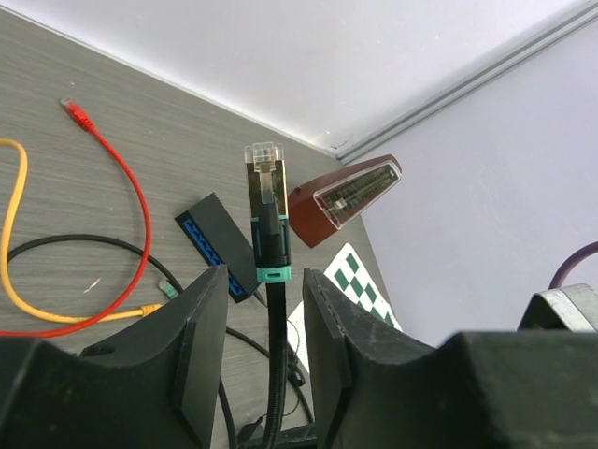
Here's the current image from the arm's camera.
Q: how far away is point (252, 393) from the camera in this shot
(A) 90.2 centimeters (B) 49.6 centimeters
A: B
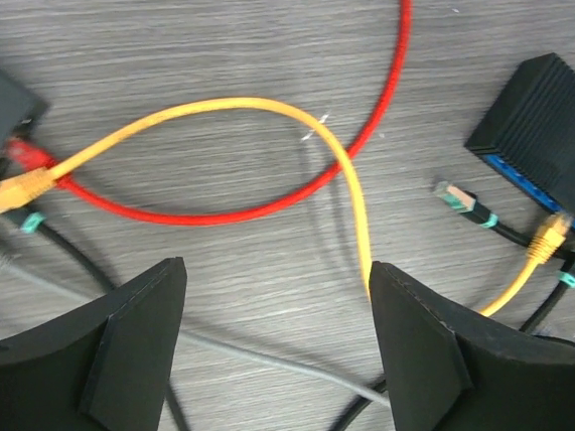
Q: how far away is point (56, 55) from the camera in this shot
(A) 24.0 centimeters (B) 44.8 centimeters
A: A
